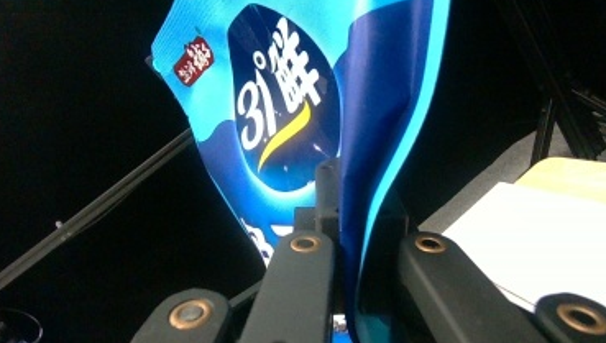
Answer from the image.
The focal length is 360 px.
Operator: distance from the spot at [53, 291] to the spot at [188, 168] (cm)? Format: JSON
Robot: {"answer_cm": 53.7}
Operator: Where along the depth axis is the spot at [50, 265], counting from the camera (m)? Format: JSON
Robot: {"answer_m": 1.047}
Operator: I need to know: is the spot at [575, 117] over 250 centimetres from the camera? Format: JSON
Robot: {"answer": false}
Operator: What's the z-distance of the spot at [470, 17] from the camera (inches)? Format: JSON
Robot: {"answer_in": 50.9}
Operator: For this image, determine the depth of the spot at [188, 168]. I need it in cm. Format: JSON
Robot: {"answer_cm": 109.1}
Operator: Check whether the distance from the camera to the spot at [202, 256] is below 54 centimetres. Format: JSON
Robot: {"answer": false}
